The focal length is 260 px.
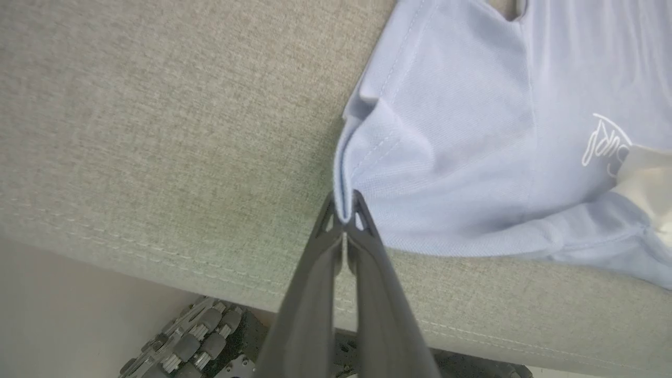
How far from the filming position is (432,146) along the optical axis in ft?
0.435

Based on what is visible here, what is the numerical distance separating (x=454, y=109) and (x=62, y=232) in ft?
0.622

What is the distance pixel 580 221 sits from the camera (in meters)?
0.151

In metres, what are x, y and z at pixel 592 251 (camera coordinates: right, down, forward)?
(0.165, 0.046, 0.155)

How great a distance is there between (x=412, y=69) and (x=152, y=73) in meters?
0.116

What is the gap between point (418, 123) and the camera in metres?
0.131

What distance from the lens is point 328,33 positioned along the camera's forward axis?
0.120 m

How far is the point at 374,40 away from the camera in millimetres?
125

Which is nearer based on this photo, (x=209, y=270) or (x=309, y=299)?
(x=309, y=299)

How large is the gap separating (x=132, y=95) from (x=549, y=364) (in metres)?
0.305

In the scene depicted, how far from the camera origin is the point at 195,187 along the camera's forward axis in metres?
0.109

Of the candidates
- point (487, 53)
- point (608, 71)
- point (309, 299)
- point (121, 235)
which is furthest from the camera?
point (608, 71)

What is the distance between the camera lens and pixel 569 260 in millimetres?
156

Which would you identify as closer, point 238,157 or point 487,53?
point 238,157

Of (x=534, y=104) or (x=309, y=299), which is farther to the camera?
(x=534, y=104)

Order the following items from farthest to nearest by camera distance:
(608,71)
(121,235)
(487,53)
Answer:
1. (608,71)
2. (487,53)
3. (121,235)

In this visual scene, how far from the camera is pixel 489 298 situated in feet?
0.498

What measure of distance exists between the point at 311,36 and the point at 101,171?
10.7cm

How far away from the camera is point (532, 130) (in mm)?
146

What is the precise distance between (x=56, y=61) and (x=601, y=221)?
11.40 inches

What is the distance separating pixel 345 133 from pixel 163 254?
96mm

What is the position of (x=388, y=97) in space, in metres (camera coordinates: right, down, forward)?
(0.027, -0.039, 0.124)

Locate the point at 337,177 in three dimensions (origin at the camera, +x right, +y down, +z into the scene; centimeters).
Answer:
(0.1, -0.1, 9.6)
